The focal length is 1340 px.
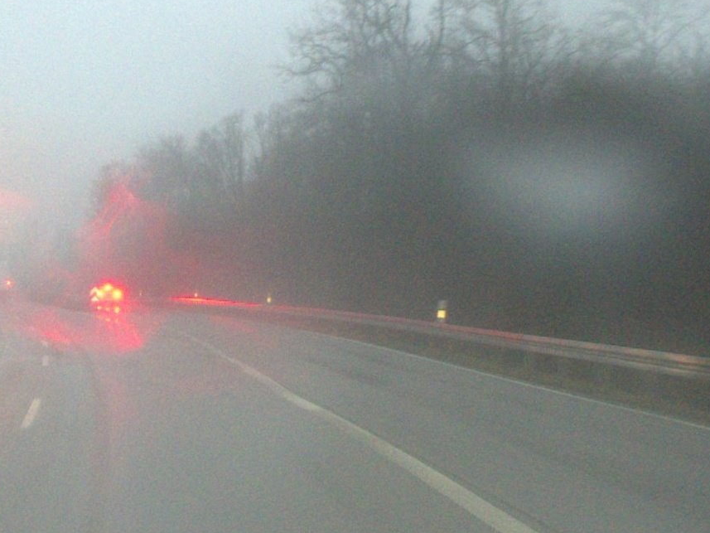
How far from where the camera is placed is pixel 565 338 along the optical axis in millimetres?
35483

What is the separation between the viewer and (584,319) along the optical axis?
3524 centimetres

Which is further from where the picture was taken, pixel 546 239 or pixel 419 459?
pixel 546 239

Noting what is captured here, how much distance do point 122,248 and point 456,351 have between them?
138 ft

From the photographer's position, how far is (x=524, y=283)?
38799 mm

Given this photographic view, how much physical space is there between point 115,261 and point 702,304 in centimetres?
4887

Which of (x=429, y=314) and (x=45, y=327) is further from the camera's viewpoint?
(x=45, y=327)

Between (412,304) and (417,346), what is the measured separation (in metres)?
1.04

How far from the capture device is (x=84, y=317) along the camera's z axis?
238ft

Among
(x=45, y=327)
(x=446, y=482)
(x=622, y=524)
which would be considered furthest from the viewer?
(x=45, y=327)

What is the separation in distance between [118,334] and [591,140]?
42335mm

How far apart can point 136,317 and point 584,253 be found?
42.2m

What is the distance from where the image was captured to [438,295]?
113ft

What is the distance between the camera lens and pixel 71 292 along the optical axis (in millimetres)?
72485

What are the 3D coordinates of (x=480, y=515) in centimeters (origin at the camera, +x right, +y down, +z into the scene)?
(88, 169, 965)

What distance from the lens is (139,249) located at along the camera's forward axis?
2882 inches

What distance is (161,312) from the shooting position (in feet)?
241

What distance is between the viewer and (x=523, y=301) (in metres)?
38.6

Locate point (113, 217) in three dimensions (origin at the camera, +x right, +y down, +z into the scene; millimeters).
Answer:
(-13237, -2594, 72891)

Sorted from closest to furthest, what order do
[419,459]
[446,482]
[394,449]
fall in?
[446,482] < [419,459] < [394,449]

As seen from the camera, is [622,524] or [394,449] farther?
[394,449]

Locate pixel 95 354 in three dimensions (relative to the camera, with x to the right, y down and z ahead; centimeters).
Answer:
(-1426, 461, 7263)

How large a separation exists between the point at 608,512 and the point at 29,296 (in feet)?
214
